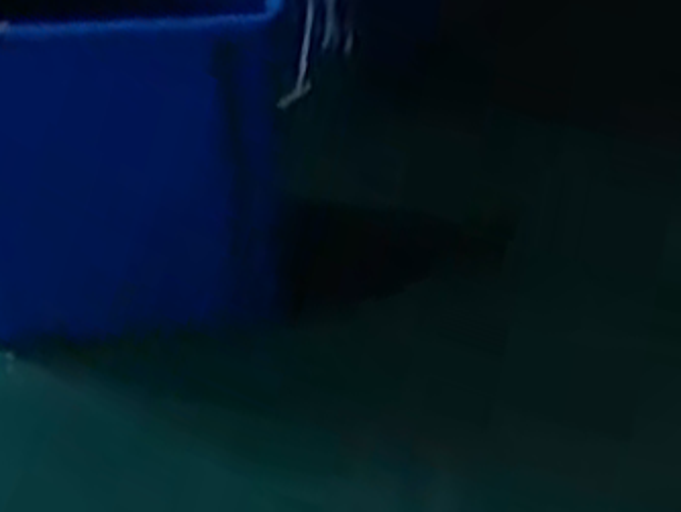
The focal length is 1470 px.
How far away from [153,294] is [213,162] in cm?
19.0

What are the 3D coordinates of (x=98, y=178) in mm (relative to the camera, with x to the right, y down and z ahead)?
(-222, -72, 1376)

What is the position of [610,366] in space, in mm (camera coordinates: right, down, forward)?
(293, 120, 1579)

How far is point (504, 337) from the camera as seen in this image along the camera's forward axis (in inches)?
62.52

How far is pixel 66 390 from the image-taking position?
154.0 centimetres

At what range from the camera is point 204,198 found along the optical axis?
1.422 m

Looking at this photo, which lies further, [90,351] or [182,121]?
[90,351]

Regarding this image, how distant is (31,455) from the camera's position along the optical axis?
1.521 m

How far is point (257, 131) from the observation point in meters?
1.411

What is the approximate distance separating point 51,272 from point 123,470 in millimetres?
214

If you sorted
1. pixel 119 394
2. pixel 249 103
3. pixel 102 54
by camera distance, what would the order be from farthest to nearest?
1. pixel 119 394
2. pixel 249 103
3. pixel 102 54

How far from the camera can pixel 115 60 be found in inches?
49.24

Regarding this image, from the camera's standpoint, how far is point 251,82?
135.1 centimetres

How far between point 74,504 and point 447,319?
0.433 metres

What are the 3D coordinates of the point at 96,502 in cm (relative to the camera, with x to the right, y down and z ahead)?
(-24.4, 24.8, 151.0)

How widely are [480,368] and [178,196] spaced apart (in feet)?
1.313

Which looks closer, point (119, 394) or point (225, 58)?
point (225, 58)

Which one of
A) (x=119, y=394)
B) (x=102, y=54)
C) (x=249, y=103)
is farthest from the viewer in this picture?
(x=119, y=394)

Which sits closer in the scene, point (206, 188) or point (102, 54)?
point (102, 54)

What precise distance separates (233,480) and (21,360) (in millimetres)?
255

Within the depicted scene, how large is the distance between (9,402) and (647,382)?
672 mm

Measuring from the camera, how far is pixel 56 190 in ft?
4.545

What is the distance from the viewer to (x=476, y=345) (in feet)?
5.225
